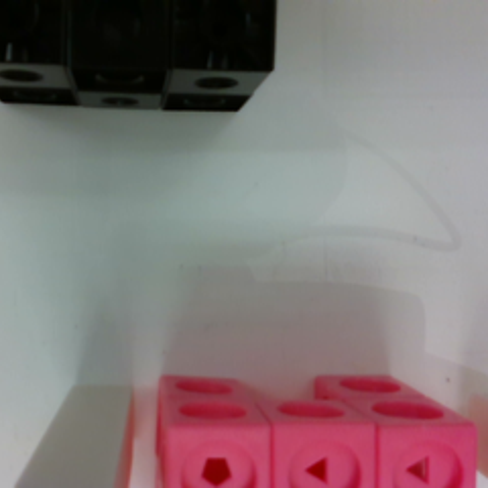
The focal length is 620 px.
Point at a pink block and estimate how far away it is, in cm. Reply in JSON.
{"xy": [322, 440], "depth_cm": 11.7}
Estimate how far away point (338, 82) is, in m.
0.15
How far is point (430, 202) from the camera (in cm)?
15.5
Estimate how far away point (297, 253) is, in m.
0.15
